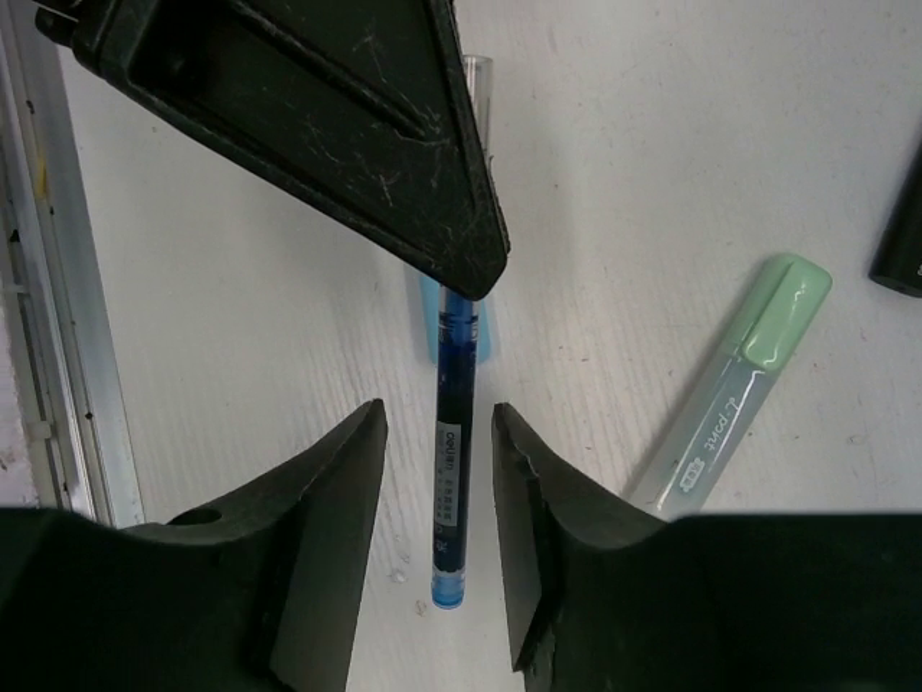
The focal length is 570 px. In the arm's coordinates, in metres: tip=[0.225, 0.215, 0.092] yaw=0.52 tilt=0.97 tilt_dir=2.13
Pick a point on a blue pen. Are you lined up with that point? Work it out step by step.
Blue pen: pixel (458, 325)
Where the gripper would land if lowered straight down: (437, 417)
Error right in the picture ≈ 0.006 m
Error up in the picture ≈ 0.022 m
Picture right, in the arm's axes = (cos(yaw), sin(yaw)) = (cos(0.52), sin(0.52)) = (0.868, 0.497)
Picture up, in the arm's axes = (-sin(yaw), cos(yaw)) = (-0.497, 0.868)
Move = error right · picture right + error up · picture up = 0.006 · (0.868, 0.497) + 0.022 · (-0.497, 0.868) = (-0.006, 0.022) m
Goal = tip + move = (0.225, 0.215) + (-0.006, 0.022) = (0.219, 0.237) m
Distance to move = √((-0.006)² + 0.022²) = 0.023 m
Lined up (within 0.02 m)? 0.023 ≥ 0.02, so no
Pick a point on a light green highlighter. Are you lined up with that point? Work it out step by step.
Light green highlighter: pixel (782, 303)
Where the gripper would land if lowered straight down: (437, 417)
Error right in the picture ≈ 0.119 m
Error up in the picture ≈ 0.040 m
Picture right, in the arm's axes = (cos(yaw), sin(yaw)) = (cos(0.52), sin(0.52)) = (0.868, 0.497)
Picture up, in the arm's axes = (-sin(yaw), cos(yaw)) = (-0.497, 0.868)
Move = error right · picture right + error up · picture up = 0.119 · (0.868, 0.497) + 0.040 · (-0.497, 0.868) = (0.083, 0.094) m
Goal = tip + move = (0.225, 0.215) + (0.083, 0.094) = (0.308, 0.309) m
Distance to move = √(0.083² + 0.094²) = 0.125 m
Lined up (within 0.02 m)? 0.125 ≥ 0.02, so no
